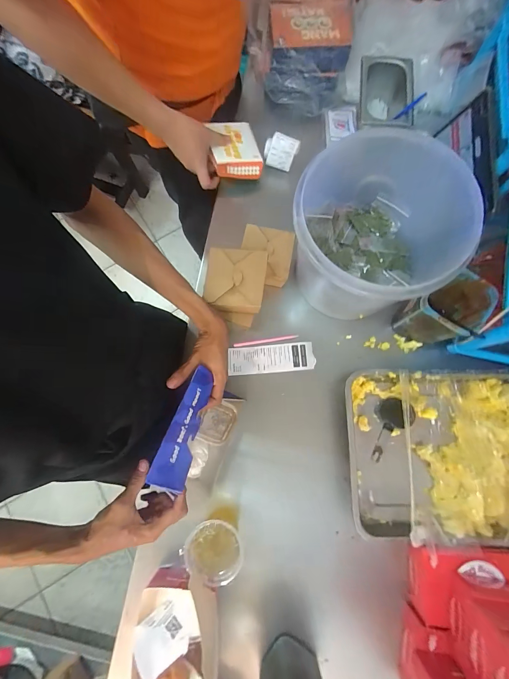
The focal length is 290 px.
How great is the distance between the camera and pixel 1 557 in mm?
350

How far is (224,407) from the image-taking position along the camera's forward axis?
54.2 cm

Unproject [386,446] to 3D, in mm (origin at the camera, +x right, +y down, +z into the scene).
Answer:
(253, 204, 562)

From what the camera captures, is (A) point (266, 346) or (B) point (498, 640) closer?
(B) point (498, 640)

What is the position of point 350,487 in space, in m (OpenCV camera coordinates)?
(0.178, 0.276, 0.546)

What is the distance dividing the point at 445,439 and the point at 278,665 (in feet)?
1.529

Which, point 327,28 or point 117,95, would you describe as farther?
point 327,28

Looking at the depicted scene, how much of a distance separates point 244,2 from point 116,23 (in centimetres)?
38.5

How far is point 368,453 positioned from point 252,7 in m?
1.033

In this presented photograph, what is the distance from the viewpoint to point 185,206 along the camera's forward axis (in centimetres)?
96.2

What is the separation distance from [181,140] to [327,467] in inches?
27.70

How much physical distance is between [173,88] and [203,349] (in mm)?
548

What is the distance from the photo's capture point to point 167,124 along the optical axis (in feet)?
1.825

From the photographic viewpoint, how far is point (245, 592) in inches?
22.18

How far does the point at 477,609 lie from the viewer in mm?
398

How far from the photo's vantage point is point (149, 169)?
1519 millimetres

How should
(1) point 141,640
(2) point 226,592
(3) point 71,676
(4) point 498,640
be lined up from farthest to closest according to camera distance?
1. (3) point 71,676
2. (2) point 226,592
3. (1) point 141,640
4. (4) point 498,640

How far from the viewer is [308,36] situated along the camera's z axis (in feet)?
2.052

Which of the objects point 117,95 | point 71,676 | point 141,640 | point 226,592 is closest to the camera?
point 141,640

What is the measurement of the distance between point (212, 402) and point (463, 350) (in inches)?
18.74

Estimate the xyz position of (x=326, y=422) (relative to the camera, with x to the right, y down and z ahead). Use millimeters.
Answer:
(141, 161, 572)

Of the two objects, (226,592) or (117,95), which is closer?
(117,95)

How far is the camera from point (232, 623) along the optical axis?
0.533 metres
